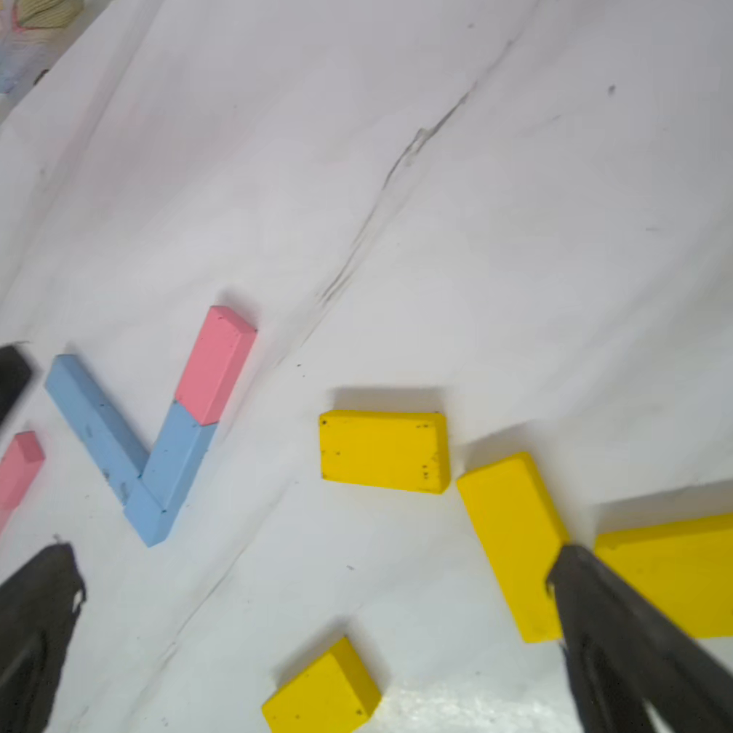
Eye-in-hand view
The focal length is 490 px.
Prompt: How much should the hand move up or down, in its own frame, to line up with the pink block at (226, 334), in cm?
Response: The up/down move of the end effector in its own frame that lines it up with the pink block at (226, 334) is 5.3 cm down.

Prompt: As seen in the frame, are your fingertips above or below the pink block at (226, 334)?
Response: The fingertips appear below the pink block at (226, 334) in the frame.

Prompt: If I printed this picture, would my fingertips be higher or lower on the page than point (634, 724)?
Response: In the picture, the fingertips appear higher than point (634, 724).

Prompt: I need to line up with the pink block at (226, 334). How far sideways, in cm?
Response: 5.0 cm to the left to line up with the pink block at (226, 334).

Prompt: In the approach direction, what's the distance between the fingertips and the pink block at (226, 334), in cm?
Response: 17.9 cm in the pointing direction.

